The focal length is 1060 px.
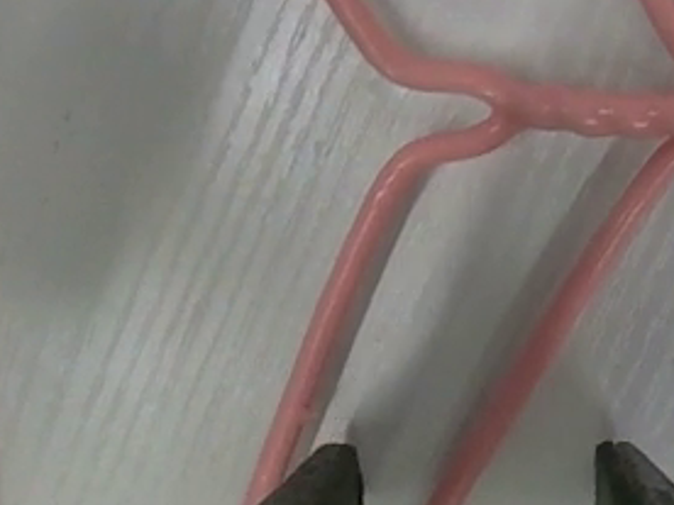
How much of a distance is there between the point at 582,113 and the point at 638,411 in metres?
0.04

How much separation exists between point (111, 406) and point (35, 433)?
13mm

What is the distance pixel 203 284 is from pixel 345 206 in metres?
0.02

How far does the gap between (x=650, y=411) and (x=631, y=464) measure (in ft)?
0.06

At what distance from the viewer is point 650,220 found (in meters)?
0.14

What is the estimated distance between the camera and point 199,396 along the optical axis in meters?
0.15

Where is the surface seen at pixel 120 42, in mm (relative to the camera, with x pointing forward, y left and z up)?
(145, 27, 27)

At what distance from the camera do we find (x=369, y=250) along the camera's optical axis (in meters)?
0.14

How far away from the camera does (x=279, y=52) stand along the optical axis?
5.58 inches

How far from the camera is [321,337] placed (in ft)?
0.49

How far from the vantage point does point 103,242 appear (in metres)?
0.15

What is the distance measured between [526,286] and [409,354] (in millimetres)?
19

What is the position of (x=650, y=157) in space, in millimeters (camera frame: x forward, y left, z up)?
(135, -41, 12)

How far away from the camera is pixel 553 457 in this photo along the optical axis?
146 millimetres

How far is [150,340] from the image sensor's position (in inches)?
6.05

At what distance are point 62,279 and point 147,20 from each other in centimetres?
3.8

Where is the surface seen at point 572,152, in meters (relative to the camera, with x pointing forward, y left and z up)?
(0.137, -0.031, 0.013)

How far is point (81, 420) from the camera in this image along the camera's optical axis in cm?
15.8
